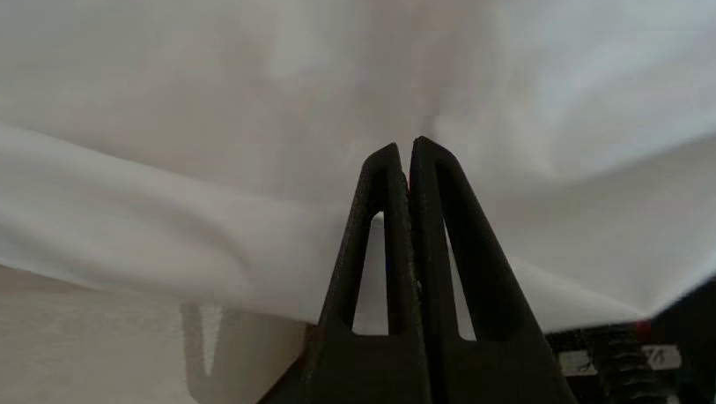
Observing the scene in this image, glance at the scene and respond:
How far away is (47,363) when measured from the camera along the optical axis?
651mm

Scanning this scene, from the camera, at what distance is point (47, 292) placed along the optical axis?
25.04 inches

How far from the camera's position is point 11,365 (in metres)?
0.646

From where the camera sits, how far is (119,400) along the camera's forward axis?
26.35 inches

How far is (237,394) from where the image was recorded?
0.686 metres

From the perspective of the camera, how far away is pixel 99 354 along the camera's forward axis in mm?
656

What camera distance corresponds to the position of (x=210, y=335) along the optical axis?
26.33 inches
